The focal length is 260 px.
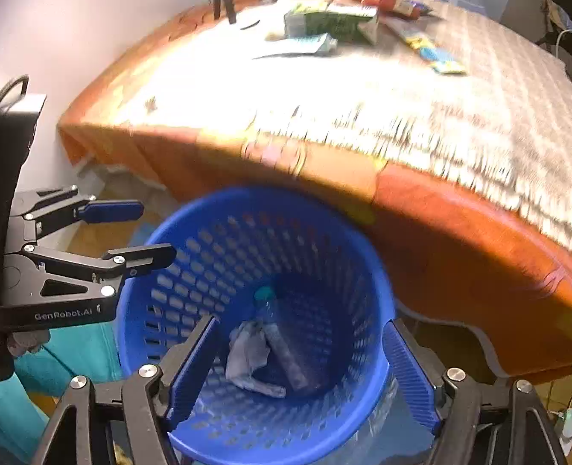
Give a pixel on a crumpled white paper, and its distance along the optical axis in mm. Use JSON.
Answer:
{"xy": [250, 358], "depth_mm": 349}

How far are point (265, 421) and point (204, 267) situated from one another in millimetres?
204

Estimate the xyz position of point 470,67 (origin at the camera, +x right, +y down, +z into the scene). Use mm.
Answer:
(207, -196, 201)

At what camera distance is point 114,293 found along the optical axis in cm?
11.2

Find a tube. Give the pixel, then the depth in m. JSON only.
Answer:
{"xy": [301, 45], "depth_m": 0.237}

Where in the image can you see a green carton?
[336,21]

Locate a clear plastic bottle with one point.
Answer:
(285, 349)

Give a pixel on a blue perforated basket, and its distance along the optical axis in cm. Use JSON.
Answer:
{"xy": [254, 197], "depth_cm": 24.1}

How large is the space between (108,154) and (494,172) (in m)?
0.644

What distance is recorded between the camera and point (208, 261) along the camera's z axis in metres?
0.316

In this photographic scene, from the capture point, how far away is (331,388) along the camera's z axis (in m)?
0.315

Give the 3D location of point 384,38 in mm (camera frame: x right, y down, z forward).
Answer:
(117, -244, 243)

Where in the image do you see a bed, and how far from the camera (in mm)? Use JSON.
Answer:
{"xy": [381, 113], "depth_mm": 186}

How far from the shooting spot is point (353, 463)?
0.279 m

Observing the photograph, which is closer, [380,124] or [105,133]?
[380,124]

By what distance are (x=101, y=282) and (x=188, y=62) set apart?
32.6cm

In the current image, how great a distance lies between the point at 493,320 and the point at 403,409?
227 millimetres

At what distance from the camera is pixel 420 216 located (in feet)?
0.491

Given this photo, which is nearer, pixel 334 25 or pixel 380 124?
pixel 380 124

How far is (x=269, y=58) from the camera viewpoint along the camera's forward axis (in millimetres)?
252

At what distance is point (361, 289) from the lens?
22.5 cm

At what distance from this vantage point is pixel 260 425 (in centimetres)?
23.3

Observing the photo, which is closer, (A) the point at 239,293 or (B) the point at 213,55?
(B) the point at 213,55
